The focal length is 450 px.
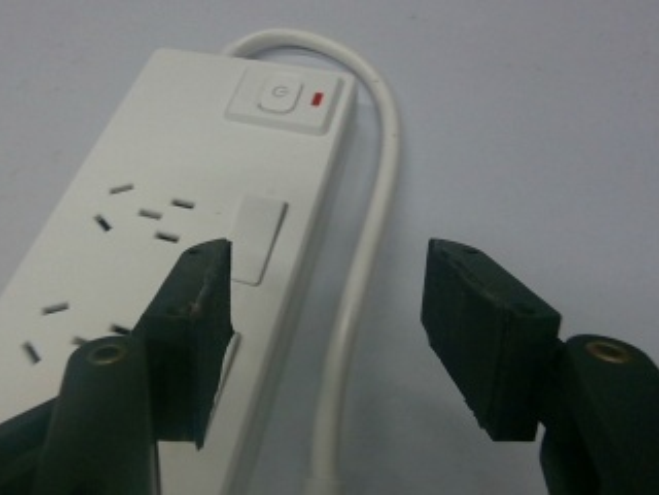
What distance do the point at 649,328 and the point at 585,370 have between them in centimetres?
10.4

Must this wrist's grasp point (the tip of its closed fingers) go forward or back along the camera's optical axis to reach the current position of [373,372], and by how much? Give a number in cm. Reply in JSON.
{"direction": "forward", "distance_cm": 2.9}

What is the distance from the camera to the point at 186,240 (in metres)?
0.136

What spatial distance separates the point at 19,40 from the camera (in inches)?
8.60

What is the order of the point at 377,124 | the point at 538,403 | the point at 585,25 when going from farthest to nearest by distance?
the point at 585,25
the point at 377,124
the point at 538,403

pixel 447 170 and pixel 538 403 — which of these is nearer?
pixel 538 403

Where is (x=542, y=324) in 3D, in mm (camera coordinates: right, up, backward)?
(33, -12, -72)

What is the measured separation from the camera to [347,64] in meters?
0.199

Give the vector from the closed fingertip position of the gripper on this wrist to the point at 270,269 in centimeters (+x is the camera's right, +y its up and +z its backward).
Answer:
(-1.6, 0.0, -1.9)

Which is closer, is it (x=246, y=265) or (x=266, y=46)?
(x=246, y=265)

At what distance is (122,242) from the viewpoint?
136mm

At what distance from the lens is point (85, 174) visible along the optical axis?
5.82 inches

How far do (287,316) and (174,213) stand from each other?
0.164 ft

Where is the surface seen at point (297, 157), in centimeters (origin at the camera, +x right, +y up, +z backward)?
(-1.1, 3.0, -15.0)

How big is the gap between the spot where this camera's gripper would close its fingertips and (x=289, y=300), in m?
0.022

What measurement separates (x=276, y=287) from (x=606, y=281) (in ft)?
0.359

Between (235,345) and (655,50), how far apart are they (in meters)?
0.216

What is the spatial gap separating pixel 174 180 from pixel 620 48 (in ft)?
0.651

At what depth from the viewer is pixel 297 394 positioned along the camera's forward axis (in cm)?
13.8

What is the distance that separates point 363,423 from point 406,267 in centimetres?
5.4

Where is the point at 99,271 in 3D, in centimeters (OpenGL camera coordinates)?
(-7.0, -0.7, -13.1)

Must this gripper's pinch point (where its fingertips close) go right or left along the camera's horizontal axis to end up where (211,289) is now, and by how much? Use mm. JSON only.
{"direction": "left", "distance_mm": 19}

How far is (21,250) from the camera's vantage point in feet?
0.530

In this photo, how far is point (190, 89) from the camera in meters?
0.165

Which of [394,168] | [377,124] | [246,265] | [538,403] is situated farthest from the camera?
[377,124]

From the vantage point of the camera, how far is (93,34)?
219 mm

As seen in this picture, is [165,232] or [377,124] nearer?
[165,232]
